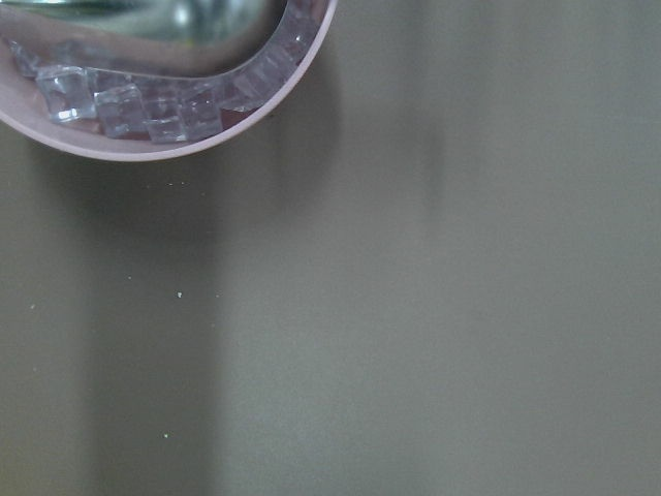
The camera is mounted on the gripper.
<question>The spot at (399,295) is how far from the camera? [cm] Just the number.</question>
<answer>32.8</answer>
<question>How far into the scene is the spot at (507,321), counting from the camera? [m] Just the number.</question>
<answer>0.331</answer>
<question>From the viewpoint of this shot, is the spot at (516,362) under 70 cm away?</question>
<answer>Yes</answer>
